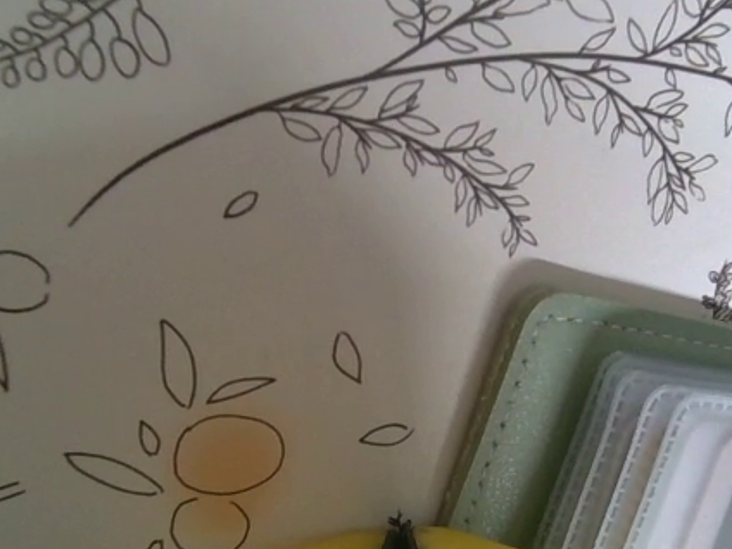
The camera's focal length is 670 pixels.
(1) How far off is the point at column 686, row 487 from the point at column 258, row 180?
A. 3.7 cm
B. 7.5 cm
Solution: B
(2) What's the camera depth reading for the point at column 57, row 346?
A. 7.0 cm
B. 10.6 cm
Solution: A
(3) What distance is the point at column 258, row 180 from the camera at?
A. 3.1 cm
B. 7.2 cm
C. 4.7 cm
Solution: B
(4) I'd like the distance from the camera to the point at column 50, row 530.
A. 7.5 cm
B. 3.6 cm
Solution: A
(5) How far is the point at column 73, row 489 from me, looking through this camera?
A. 3.8 cm
B. 7.5 cm
C. 1.0 cm
D. 2.0 cm
Solution: B
(6) For the log: distance between the point at column 73, row 489 and the point at column 449, row 21?
A. 23.0 cm
B. 6.6 cm
C. 12.3 cm
D. 42.8 cm
Solution: B
